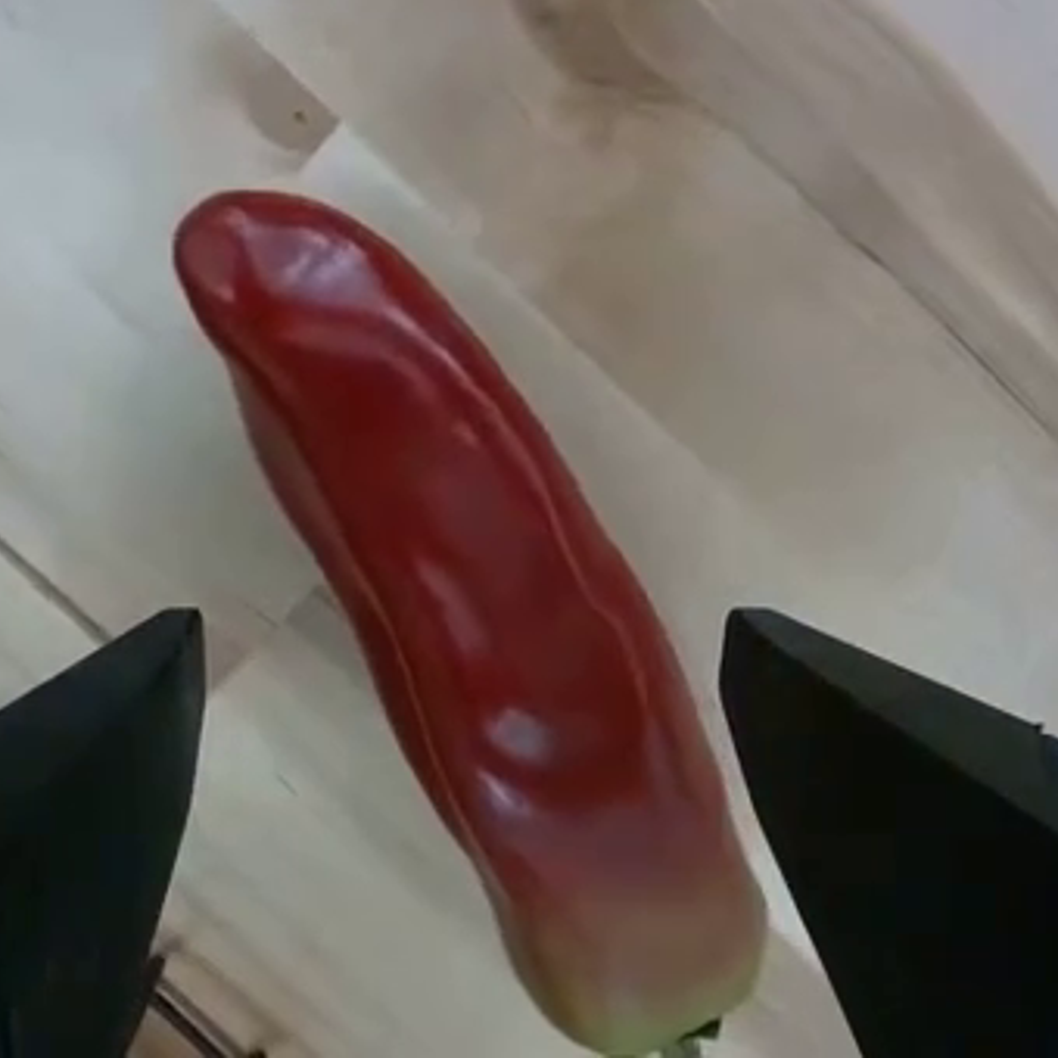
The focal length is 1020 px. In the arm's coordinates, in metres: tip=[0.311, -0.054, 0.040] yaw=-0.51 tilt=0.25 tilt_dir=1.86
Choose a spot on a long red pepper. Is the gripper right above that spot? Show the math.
Long red pepper: pixel (474, 639)
Where the gripper would land: (498, 623)
Error right in the picture ~ -0.002 m
Error up in the picture ~ -0.002 m
Picture right, in the arm's axes = (cos(yaw), sin(yaw)) = (cos(-0.51), sin(-0.51)) = (0.873, -0.488)
Picture up, in the arm's axes = (-sin(yaw), cos(yaw)) = (0.488, 0.873)
Move = error right * picture right + error up * picture up = -0.002 * (0.873, -0.488) + (-0.002) * (0.488, 0.873) = (-0.003, -0.001) m
Target = tip + move = (0.311, -0.054) + (-0.003, -0.001) = (0.308, -0.055) m
Distance to move = sqrt((-0.003)**2 + (-0.001)**2) = 0.003 m
Lined up (within 0.02 m)? 0.003 < 0.02, so yes
